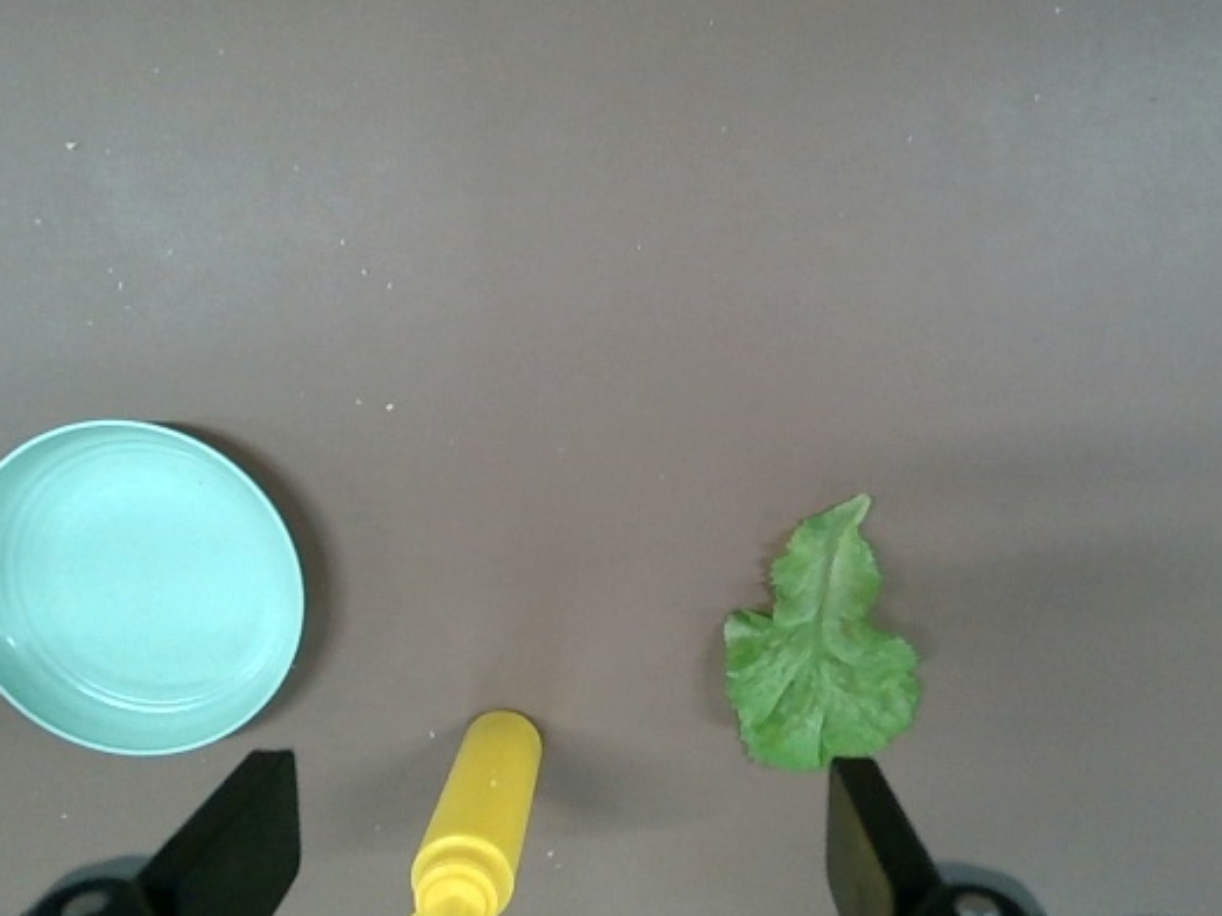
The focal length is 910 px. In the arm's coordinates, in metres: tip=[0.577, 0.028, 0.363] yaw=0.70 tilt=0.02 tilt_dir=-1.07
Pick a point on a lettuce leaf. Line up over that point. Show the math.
Lettuce leaf: pixel (821, 688)
Where the gripper would land: (609, 468)
Gap right in the picture ≈ 0.125 m
Gap up in the picture ≈ -0.131 m
Picture right, in the arm's axes = (cos(yaw), sin(yaw)) = (cos(0.70), sin(0.70)) = (0.765, 0.644)
Picture up, in the arm's axes = (-sin(yaw), cos(yaw)) = (-0.644, 0.765)
Move = gap right · picture right + gap up · picture up = 0.125 · (0.765, 0.644) + (-0.131) · (-0.644, 0.765) = (0.180, -0.020) m
New position = tip + move = (0.577, 0.028) + (0.180, -0.020) = (0.757, 0.008) m
Distance to move = √(0.180² + (-0.020)²) = 0.181 m
Lined up already (within 0.02 m)? 0.181 ≥ 0.02, so no
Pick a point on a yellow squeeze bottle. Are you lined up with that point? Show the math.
Yellow squeeze bottle: pixel (468, 858)
Where the gripper would land: (609, 468)
Gap right in the picture ≈ -0.064 m
Gap up in the picture ≈ -0.158 m
Picture right, in the arm's axes = (cos(yaw), sin(yaw)) = (cos(0.70), sin(0.70)) = (0.765, 0.644)
Picture up, in the arm's axes = (-sin(yaw), cos(yaw)) = (-0.644, 0.765)
Move = gap right · picture right + gap up · picture up = -0.064 · (0.765, 0.644) + (-0.158) · (-0.644, 0.765) = (0.053, -0.162) m
New position = tip + move = (0.577, 0.028) + (0.053, -0.162) = (0.630, -0.134) m
Distance to move = √(0.053² + (-0.162)²) = 0.170 m
Lined up (within 0.02 m)? 0.170 ≥ 0.02, so no
